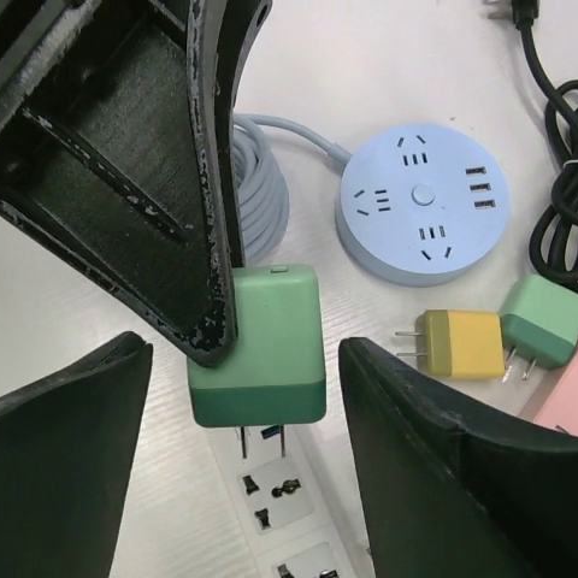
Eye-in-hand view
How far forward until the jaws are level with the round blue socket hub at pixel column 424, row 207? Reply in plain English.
The forward distance from the fingertips along the gripper's axis to the round blue socket hub at pixel column 424, row 207 is 6.0 in.
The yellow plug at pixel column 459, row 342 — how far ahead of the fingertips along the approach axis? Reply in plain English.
Ignoring sideways offset, the yellow plug at pixel column 459, row 342 is ahead of the fingertips along the approach axis by 2.9 in.
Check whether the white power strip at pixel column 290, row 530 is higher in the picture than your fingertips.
No.
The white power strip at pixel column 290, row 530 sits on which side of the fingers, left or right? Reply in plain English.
To center on the white power strip at pixel column 290, row 530, the arm must translate right.
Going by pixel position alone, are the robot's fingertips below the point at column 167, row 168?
Yes.
